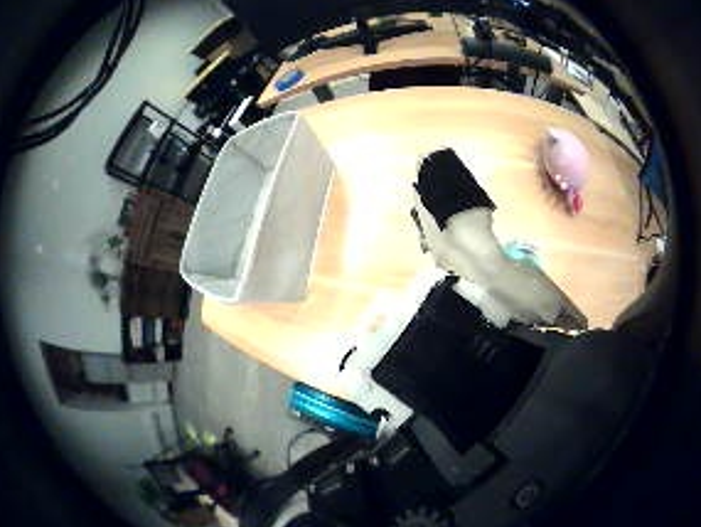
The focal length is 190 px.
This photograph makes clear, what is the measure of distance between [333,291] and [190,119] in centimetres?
304.5

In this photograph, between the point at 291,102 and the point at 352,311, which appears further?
the point at 291,102

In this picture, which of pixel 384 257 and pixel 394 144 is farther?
pixel 394 144

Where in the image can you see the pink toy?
(564,161)

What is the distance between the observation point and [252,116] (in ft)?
5.123

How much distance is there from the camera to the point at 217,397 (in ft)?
4.465

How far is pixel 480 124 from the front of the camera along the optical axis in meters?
0.292

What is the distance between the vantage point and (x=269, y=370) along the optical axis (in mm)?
1225

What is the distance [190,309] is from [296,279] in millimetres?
2342

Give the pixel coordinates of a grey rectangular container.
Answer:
[259, 205]

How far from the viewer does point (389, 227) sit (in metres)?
0.330

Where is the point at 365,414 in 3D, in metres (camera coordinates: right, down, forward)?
(0.037, 0.328, 0.338)

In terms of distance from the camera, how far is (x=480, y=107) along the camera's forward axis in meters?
0.294

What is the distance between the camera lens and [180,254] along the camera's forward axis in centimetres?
156.0

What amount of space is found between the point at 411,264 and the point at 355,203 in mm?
164

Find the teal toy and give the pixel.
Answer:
[525,252]

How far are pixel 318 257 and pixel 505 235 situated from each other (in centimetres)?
34.4

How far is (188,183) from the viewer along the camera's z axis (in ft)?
5.603

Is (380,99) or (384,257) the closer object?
(384,257)

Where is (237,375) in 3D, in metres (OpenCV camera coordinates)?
(-0.967, 1.009, 1.321)
